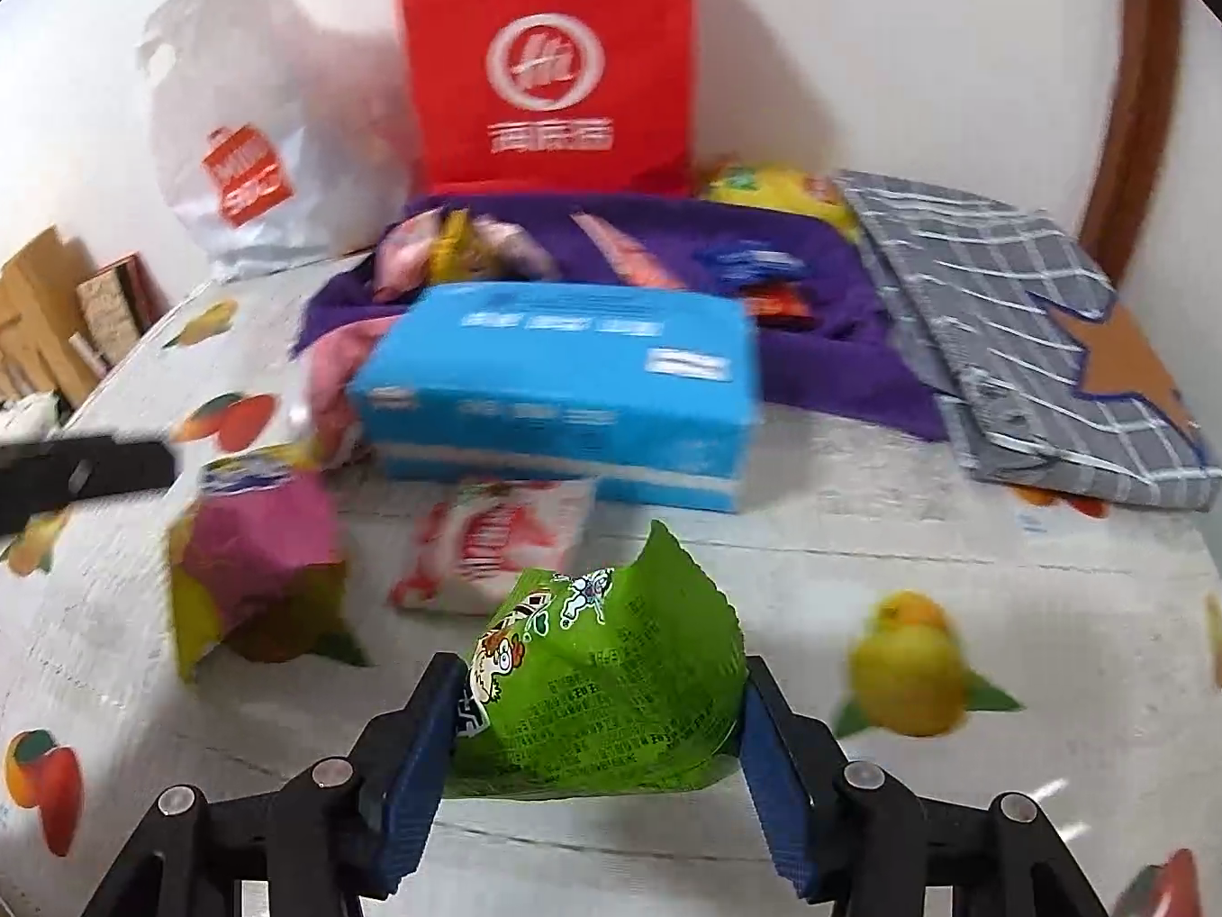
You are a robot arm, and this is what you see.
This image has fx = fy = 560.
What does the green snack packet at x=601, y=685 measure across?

5.2 cm

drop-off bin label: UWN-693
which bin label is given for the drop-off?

UWN-693

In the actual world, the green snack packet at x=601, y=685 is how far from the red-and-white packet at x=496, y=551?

11.6 cm

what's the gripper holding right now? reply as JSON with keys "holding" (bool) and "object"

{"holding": true, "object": "green packet"}

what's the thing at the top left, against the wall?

white plastic bag with an orange-red logo

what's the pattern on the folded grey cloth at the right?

white lines in a check pattern

